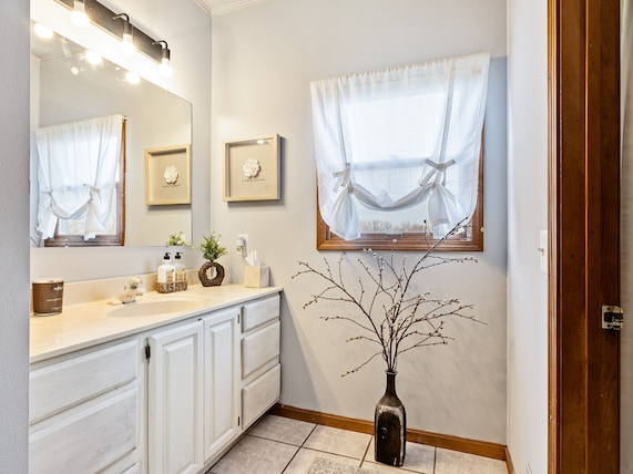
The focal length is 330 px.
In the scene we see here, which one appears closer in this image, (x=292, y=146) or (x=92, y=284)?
(x=92, y=284)

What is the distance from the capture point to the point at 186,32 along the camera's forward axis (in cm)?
223

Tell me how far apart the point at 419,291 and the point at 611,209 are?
1.20 meters

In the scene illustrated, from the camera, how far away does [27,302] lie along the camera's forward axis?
2.06 ft

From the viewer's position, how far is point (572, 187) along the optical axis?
82 centimetres

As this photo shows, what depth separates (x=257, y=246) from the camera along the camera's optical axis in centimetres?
228

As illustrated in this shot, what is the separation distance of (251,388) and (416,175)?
1514mm

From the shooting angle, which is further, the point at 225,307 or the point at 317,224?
the point at 317,224

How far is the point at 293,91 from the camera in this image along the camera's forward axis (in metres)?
2.20

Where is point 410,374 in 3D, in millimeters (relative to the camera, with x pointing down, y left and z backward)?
(802, -548, -1930)

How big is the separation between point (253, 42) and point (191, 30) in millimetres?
417

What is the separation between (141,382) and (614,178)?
1.59 meters

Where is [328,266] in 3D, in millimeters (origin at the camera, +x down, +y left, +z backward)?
(185, -78, -2099)

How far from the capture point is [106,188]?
1.75m

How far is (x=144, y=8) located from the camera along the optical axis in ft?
6.42

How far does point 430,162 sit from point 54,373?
1.80m

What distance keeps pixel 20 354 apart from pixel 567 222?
1.21m

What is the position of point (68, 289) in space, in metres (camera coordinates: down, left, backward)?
(0.25, 1.16, -1.57)

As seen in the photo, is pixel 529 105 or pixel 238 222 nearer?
pixel 529 105

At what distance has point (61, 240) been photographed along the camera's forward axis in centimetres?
155

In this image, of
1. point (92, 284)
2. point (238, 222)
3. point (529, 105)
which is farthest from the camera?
point (238, 222)

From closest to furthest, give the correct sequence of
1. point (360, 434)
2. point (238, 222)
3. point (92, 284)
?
point (92, 284), point (360, 434), point (238, 222)

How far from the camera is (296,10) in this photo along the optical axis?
2206 mm
